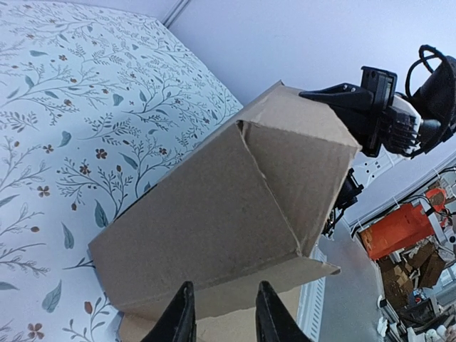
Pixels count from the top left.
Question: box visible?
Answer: Yes.

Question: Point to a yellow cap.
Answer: Can't see any yellow cap.

